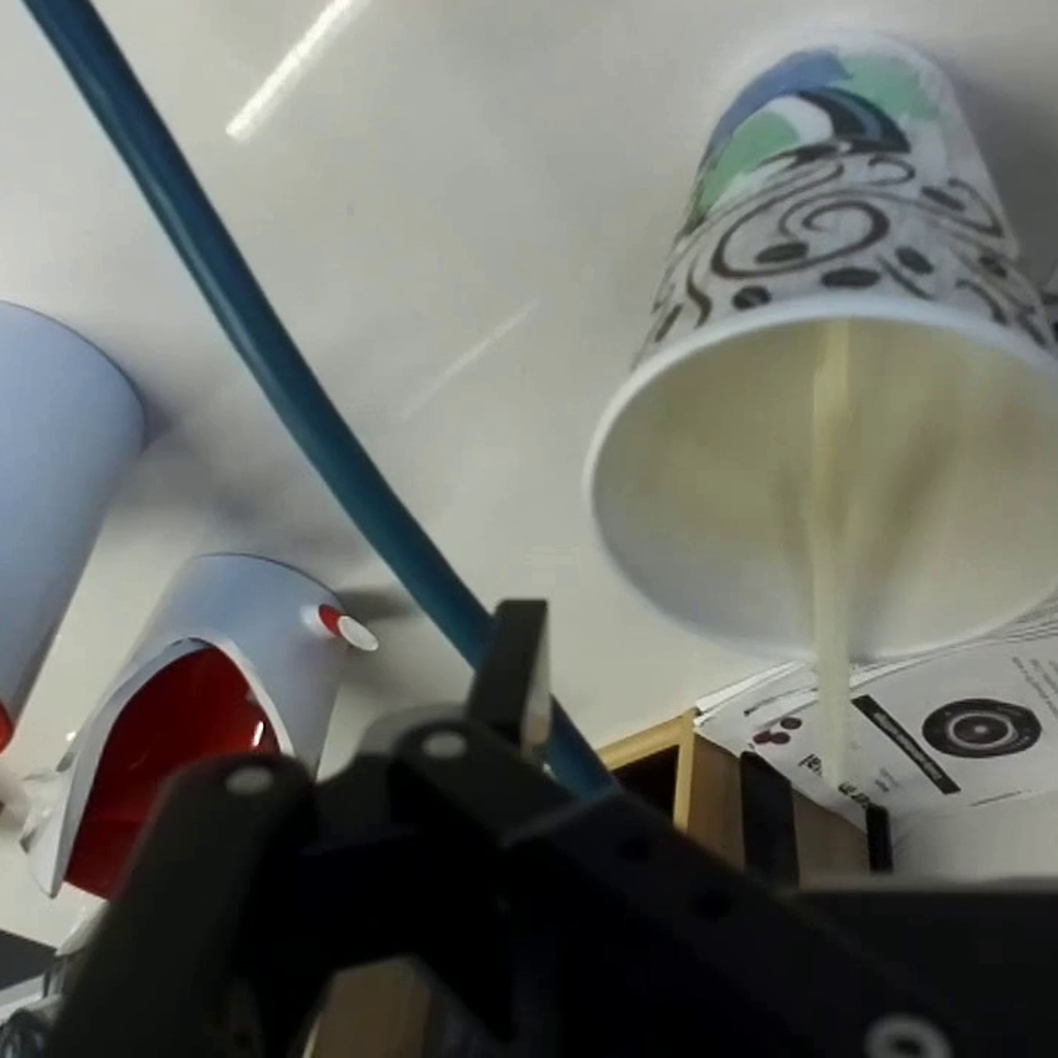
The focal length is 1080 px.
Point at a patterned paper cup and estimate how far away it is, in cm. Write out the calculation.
Pixel: (844, 229)
Edge pixels: (587, 477), (1028, 281)
Size in pixels = sqrt((1028 - 587)^2 + (477 - 281)^2) = 483 px
Real size: about 7.8 cm
Depth = focal length * real size / size in pixels = 1080 * 7.8 / 483 = 17.4 cm
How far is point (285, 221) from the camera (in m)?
0.287
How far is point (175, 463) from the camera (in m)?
0.369
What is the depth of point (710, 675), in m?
0.436
